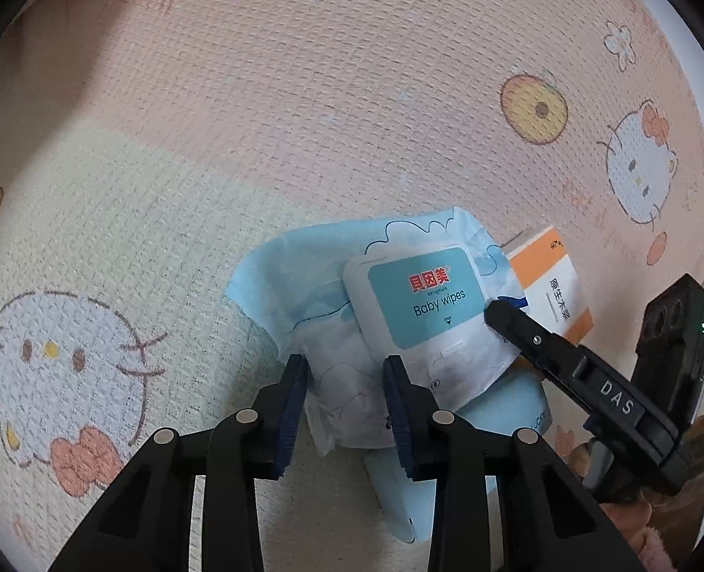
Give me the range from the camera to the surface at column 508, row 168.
0.210 m

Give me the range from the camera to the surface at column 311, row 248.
0.134 m

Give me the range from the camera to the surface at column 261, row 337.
0.142 m

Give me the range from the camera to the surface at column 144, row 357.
0.110 m

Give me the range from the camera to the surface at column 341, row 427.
0.123 m

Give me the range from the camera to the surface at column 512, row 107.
0.178 m

